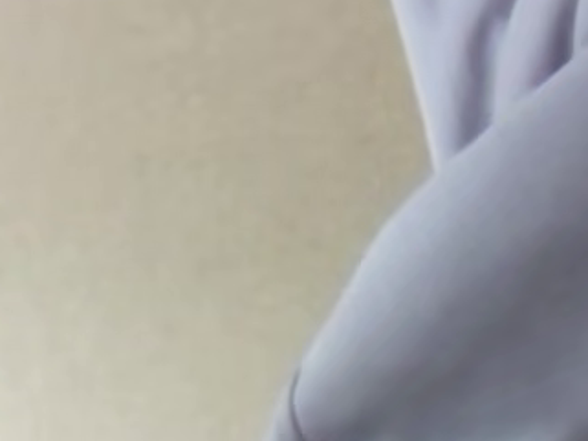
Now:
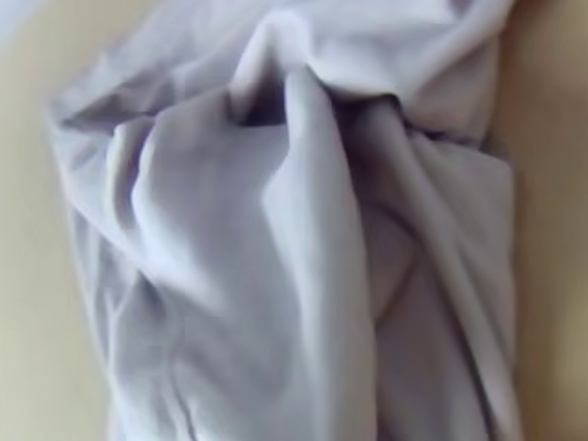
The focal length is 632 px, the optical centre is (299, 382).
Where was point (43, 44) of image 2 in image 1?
out of view
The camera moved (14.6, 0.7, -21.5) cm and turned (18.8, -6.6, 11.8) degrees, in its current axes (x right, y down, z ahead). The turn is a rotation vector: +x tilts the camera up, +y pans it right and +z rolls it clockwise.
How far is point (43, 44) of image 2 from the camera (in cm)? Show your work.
Same point in image 1: out of view, so can't triangulate
Estimated depth ≈ 41.3 cm
